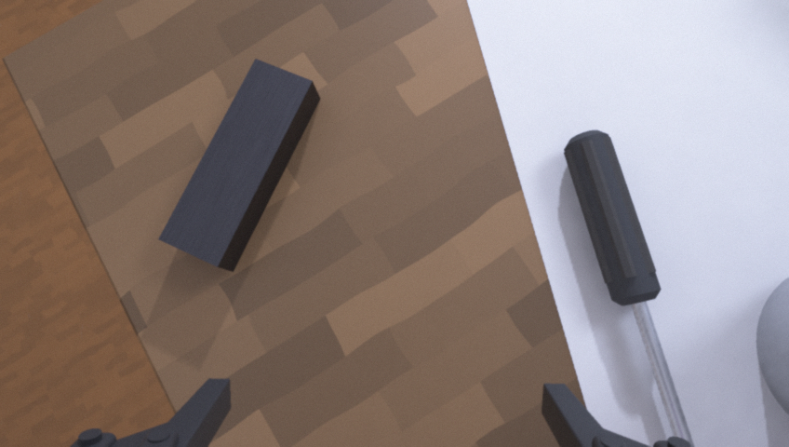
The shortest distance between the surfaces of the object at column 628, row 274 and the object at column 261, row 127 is 4.4 in.
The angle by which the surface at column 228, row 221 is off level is 0 degrees.
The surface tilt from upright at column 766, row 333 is 9 degrees.
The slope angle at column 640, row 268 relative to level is 7 degrees.
